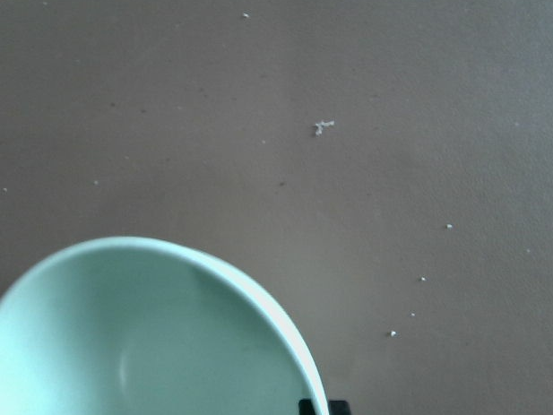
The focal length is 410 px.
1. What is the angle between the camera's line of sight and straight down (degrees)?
Around 14 deg.
